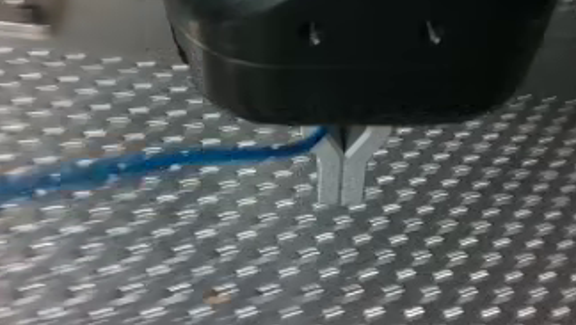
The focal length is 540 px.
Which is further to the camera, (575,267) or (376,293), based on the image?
(575,267)

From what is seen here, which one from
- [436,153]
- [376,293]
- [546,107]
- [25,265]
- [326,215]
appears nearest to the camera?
[25,265]

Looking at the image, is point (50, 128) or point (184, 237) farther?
point (50, 128)

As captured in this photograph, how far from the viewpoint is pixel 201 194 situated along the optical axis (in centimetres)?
27.7

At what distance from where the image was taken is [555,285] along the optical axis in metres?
0.282

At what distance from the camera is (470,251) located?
0.285 metres

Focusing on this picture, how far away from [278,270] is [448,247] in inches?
3.70

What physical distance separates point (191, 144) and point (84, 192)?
61mm

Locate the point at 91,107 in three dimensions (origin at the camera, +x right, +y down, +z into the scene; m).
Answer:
(-0.108, -0.030, 0.301)

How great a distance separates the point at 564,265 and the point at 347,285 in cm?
12.6

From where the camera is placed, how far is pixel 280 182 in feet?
0.957

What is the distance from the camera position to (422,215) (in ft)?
0.968

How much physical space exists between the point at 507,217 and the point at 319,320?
5.22 inches

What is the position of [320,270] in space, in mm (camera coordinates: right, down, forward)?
(16, 53, 262)

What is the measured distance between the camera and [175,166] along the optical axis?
0.937 ft

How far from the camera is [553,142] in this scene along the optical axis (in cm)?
35.5

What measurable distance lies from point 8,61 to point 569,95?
37.4 cm

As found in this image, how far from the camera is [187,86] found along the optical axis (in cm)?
32.6

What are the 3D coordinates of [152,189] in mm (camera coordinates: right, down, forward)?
(-68, 13, 274)

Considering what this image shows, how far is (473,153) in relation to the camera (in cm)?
33.4

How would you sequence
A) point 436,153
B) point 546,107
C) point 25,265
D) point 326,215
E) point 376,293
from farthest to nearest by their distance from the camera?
point 546,107, point 436,153, point 326,215, point 376,293, point 25,265

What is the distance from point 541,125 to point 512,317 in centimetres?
15.5

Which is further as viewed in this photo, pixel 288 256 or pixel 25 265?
pixel 288 256
